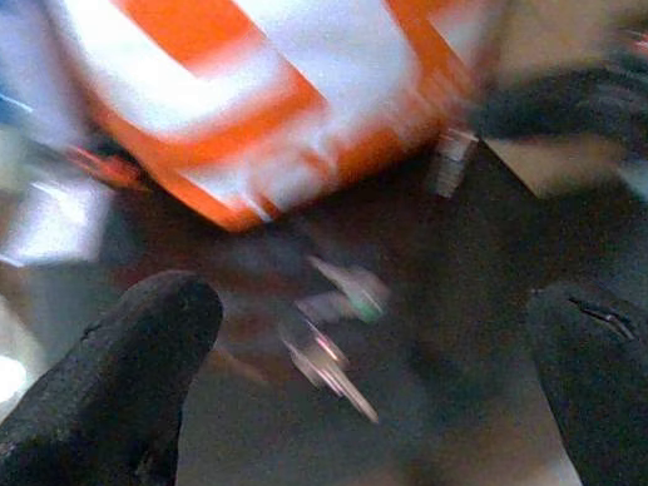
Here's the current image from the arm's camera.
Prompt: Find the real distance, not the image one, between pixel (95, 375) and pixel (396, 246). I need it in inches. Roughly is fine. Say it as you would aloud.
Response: twelve inches

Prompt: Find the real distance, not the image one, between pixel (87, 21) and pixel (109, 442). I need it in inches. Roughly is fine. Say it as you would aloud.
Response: eleven inches

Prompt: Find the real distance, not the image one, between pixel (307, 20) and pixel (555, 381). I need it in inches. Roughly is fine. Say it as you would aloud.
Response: eleven inches

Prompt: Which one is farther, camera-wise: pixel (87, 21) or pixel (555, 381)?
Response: pixel (87, 21)

